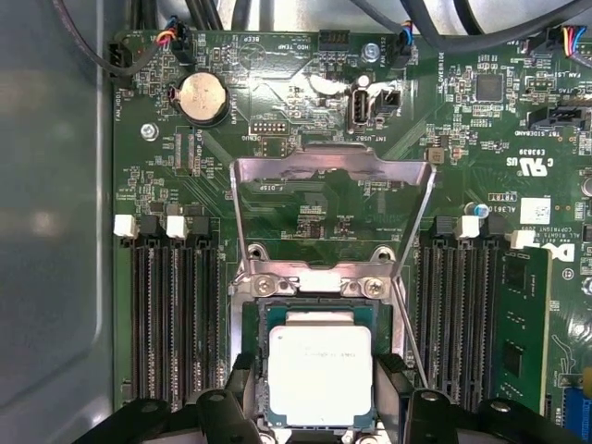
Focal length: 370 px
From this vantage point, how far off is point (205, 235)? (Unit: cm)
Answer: Its depth is about 14.9 cm.
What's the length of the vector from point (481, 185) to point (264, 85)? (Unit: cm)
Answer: Estimated: 10.5 cm.
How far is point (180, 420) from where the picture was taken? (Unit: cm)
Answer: 9.9 cm, roughly.
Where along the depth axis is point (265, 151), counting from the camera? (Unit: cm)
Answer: It's about 16.1 cm away.
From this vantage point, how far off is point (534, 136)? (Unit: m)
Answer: Maybe 0.160 m.
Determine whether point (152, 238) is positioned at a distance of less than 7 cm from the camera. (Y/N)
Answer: N
